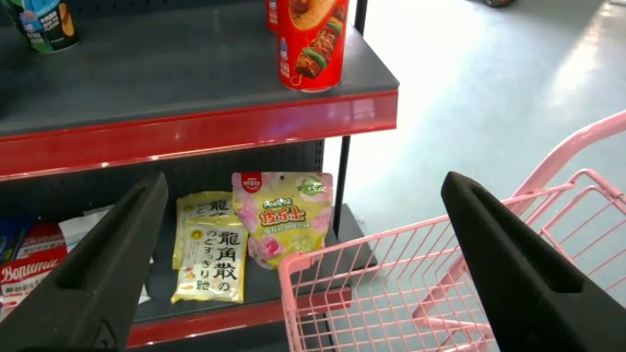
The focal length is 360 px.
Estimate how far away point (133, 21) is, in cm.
52.9
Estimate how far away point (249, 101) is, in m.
0.353
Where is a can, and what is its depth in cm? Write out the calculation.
Position in the image: (311, 18)
Edge pixels: (280, 45), (343, 45)
Size in pixels = 343 - 280 = 63 px
True size ~ 5.9 cm
Depth = focal length * true size / size in pixels = 360 * 5.9 / 63 = 33.7 cm
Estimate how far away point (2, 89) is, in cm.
39.3
